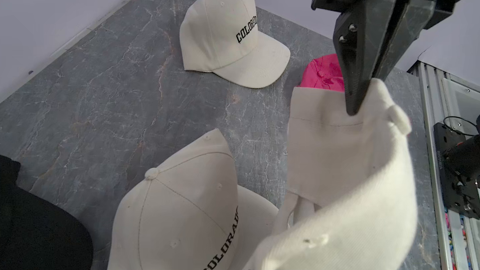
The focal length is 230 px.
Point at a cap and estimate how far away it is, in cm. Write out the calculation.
Pixel: (225, 46)
Edges: (185, 69), (257, 25)
Size in the image = sqrt((257 - 185)^2 + (69 - 25)^2) = 84 px
True size: about 16.8 cm
Distance from the camera = focal length * true size / size in the image = 230 * 16.8 / 84 = 46.0 cm
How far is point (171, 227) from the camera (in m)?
0.21
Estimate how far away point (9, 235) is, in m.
0.23
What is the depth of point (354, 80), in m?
0.16
